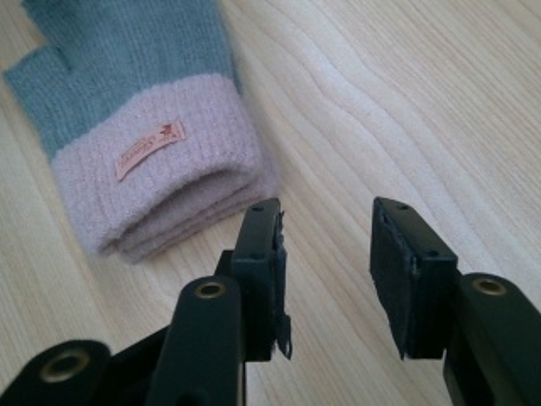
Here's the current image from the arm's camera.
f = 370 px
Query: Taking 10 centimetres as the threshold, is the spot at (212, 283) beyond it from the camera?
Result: no
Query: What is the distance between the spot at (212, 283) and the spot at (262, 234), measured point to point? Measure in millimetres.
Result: 18 millimetres
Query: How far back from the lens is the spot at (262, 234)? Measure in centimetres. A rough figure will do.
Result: 8 centimetres
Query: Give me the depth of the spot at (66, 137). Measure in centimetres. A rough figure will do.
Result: 17 centimetres
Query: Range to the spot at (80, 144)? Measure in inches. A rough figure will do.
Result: 6 inches
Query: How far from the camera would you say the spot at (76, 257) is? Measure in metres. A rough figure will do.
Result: 0.18 metres
